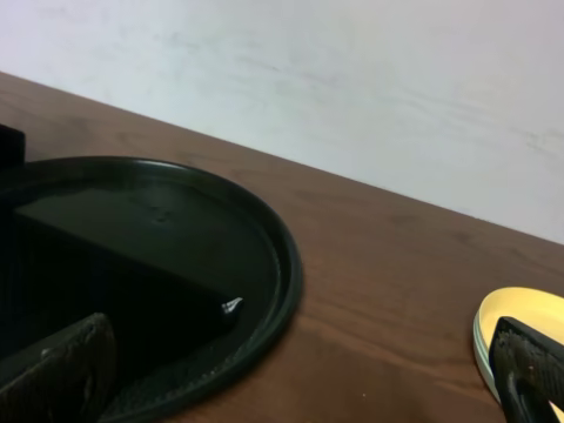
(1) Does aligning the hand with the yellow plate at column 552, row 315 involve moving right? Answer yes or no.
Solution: Yes.
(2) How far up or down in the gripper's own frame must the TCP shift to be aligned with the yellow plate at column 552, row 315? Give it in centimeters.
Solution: down 18.8
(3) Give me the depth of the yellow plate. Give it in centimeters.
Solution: 38.7
